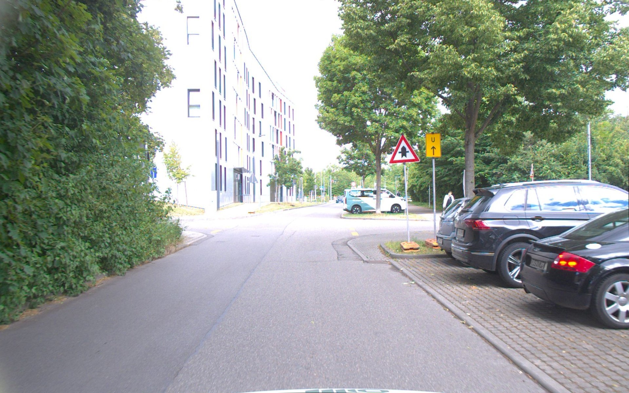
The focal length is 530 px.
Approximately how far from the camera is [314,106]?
35544 mm

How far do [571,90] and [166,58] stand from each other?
9217mm

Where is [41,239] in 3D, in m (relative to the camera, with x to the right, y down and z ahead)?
(-3.66, 0.59, 6.97)

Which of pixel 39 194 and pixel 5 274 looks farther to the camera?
pixel 39 194

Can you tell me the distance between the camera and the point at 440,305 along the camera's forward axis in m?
7.61

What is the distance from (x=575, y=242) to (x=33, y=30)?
6.36 metres

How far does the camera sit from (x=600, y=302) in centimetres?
595

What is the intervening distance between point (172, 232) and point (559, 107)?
36.9ft

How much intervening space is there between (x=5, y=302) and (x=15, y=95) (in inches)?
85.0

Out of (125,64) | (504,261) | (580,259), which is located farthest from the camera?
(125,64)

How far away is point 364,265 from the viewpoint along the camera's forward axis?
11.8m

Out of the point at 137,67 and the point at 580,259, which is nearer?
the point at 580,259

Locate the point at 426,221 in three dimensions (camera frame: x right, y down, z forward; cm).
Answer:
(586, 147, 2917)

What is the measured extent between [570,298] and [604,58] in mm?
7923

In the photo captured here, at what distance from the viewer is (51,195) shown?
6955mm

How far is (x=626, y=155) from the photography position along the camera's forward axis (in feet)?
109

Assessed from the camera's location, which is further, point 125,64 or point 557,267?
point 125,64

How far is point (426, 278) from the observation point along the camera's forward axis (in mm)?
9921

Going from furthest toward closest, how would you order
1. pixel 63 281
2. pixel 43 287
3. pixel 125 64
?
pixel 125 64
pixel 63 281
pixel 43 287

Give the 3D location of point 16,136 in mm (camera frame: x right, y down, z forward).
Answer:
(-3323, -594, 5802)

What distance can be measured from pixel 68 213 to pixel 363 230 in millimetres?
16803

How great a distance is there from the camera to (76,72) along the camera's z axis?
26.4 ft

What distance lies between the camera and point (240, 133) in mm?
63710
